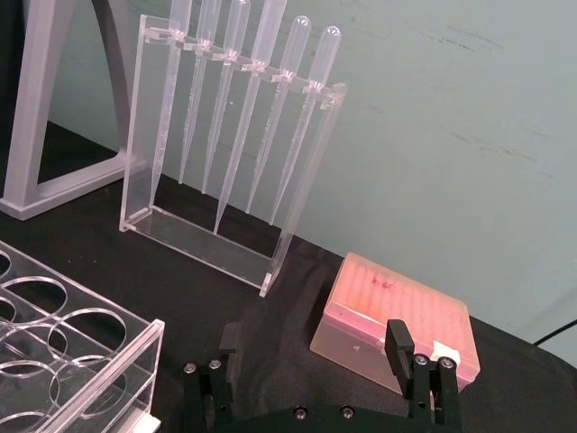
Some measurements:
Less than 10 cm between the lens and the point at <105, 36>?
Answer:
No
Less than 10 cm between the lens and the point at <34, 295>?
Answer:
No
Less than 70 cm between the lens and the pipette stand at <145, 118>?
Answer:
Yes
